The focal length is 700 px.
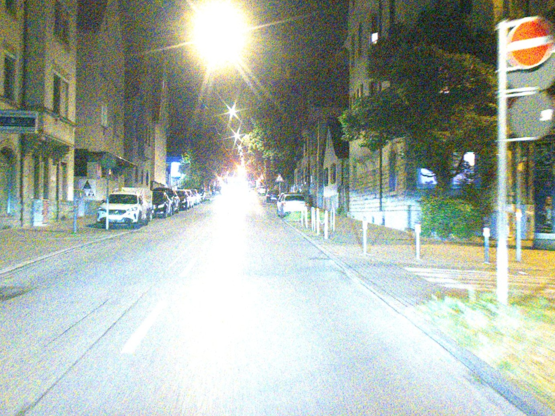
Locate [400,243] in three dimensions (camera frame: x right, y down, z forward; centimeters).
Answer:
(383, 104, 2202)

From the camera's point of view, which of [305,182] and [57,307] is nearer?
[57,307]

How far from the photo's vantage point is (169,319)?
343 inches

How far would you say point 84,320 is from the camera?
862cm

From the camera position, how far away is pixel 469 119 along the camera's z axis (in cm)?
2253

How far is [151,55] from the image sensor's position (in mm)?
58573

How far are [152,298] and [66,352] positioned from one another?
3513 millimetres

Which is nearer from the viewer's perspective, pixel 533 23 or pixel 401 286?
pixel 533 23

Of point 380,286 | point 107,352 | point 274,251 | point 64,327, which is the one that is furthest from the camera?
point 274,251

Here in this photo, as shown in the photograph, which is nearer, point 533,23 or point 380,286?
point 533,23

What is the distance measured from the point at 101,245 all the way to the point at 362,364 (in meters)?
14.4

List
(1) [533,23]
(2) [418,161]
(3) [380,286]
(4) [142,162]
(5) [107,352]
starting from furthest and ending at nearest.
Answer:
(4) [142,162] > (2) [418,161] > (3) [380,286] > (1) [533,23] > (5) [107,352]

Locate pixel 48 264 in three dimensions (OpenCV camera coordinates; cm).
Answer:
(-483, 114, 1475)

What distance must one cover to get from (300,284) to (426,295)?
90.6 inches

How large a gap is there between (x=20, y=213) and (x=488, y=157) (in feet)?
56.1

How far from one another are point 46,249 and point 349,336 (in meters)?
12.2

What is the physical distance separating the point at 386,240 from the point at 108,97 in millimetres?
25604

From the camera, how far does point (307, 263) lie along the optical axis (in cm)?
1573

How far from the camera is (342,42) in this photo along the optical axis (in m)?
41.9

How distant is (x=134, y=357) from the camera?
668 centimetres

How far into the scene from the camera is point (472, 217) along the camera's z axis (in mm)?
24497

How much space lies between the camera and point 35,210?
2809cm

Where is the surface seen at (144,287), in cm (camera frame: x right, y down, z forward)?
(-217, 124, 1148)
